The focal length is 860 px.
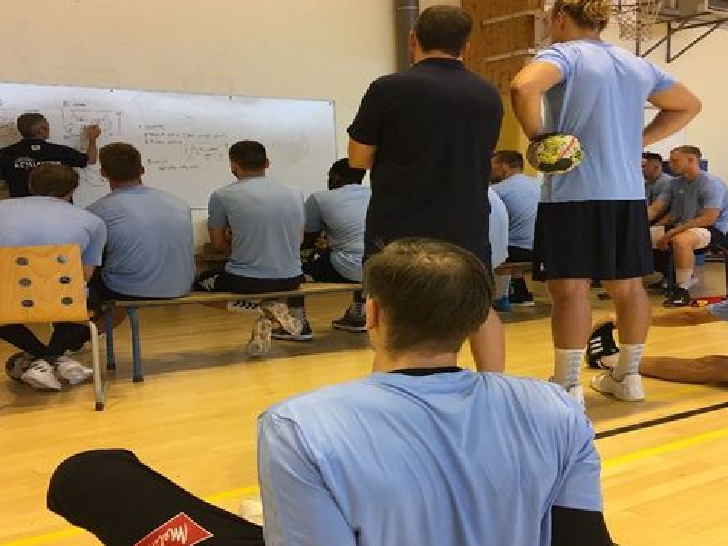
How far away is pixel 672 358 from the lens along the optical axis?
12.4 ft

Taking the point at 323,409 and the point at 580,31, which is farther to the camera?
the point at 580,31

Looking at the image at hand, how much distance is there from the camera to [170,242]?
414 centimetres

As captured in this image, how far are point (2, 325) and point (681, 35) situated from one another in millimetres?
8315

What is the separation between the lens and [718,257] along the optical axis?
267 inches

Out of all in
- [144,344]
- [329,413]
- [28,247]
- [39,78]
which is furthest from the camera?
[39,78]

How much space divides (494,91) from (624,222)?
0.71 m

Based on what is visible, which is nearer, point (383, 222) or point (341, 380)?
point (383, 222)

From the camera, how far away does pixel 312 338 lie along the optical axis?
501 cm

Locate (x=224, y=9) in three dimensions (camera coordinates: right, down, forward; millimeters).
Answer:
(-1123, -2112, 6980)

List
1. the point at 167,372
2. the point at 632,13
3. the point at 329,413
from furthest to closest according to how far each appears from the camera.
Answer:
1. the point at 632,13
2. the point at 167,372
3. the point at 329,413

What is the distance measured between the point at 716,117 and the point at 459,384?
10027 mm

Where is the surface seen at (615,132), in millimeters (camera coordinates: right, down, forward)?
(877, -490, 3001)

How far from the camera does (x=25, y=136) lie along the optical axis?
19.6 feet

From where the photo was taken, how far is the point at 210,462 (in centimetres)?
273

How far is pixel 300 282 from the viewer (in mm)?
4659

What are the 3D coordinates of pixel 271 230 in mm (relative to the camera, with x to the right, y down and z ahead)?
(-474, -219, 4441)

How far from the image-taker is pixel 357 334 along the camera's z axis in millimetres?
5190

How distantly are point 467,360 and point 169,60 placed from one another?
387 cm

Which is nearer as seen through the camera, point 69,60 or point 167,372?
point 167,372

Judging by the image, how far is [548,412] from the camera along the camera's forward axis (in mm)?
1038

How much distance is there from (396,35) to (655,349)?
4333 mm

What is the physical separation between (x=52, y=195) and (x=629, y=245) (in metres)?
2.42
